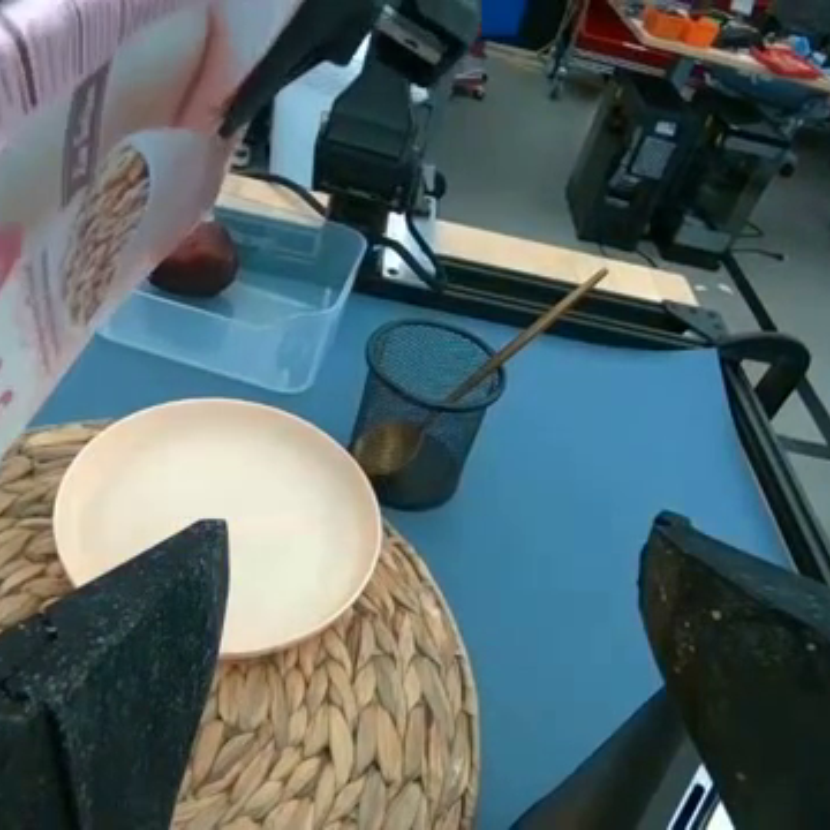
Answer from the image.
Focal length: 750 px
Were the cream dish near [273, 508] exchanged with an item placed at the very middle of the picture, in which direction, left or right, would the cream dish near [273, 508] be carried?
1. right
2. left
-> 1.
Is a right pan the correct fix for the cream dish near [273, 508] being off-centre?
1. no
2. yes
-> 1.
